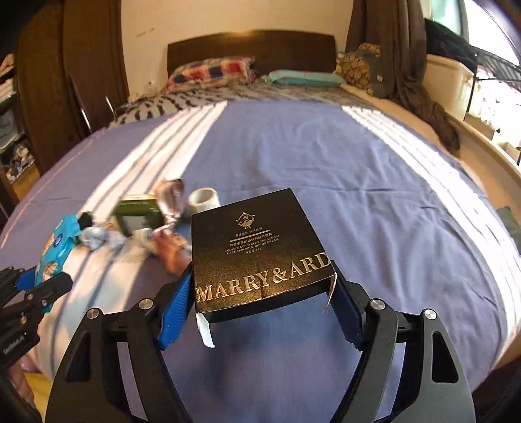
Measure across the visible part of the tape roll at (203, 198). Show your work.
True size ≈ 3.4 cm
Opposite edges: (187, 204), (217, 195)
Size in the image = √((217 − 187)² + (204 − 195)²) = 31 px
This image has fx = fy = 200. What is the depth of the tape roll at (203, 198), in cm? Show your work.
Depth = focal length × true size / size in the image = 200 × 3.4 / 31 = 21.9 cm
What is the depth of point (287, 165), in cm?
30.8
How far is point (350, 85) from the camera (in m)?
1.194
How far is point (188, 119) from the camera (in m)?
0.555
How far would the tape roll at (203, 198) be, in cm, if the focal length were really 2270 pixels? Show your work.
Depth = focal length × true size / size in the image = 2270 × 3.4 / 31 = 249.0 cm
